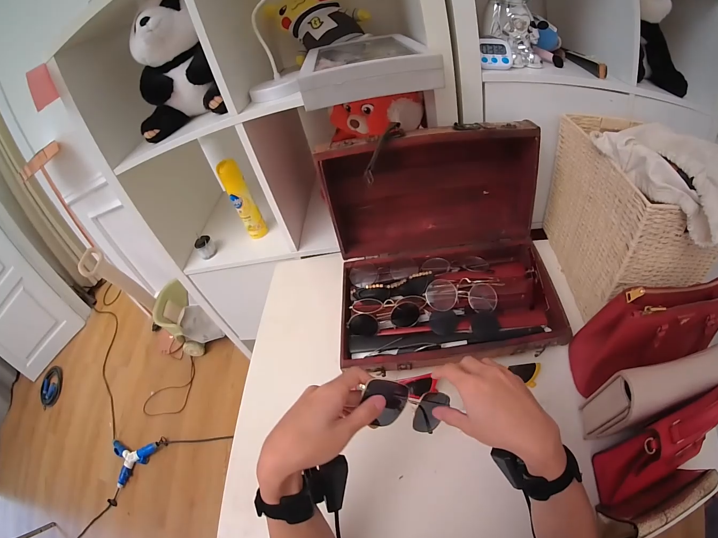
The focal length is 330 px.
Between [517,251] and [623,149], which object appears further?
[517,251]

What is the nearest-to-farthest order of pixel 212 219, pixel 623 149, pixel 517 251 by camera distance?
pixel 623 149 < pixel 517 251 < pixel 212 219

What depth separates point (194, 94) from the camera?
1.635ft

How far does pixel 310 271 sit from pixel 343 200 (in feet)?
0.68

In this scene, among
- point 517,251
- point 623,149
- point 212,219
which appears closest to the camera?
point 623,149

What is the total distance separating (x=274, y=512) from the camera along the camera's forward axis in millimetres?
235

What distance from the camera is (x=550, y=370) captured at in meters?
0.45

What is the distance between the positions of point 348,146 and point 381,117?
20.2 cm

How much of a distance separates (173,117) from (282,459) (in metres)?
0.66

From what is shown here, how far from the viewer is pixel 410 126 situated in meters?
0.63

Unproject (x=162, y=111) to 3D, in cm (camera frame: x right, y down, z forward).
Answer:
(-40.7, -33.4, 53.4)

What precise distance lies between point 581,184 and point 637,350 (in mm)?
289

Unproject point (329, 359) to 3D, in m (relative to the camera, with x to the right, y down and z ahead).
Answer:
(-0.055, 0.171, 0.602)

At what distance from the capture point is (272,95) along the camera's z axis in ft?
1.66

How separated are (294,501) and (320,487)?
0.04 metres

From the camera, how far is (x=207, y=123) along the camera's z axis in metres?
0.53

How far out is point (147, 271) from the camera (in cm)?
150.5

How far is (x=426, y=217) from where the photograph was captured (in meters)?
0.63

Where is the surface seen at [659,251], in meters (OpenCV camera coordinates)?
(0.437, -0.033, 0.324)

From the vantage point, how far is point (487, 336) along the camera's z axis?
492mm

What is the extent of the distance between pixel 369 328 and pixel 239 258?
439 millimetres

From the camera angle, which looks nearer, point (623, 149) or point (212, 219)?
point (623, 149)
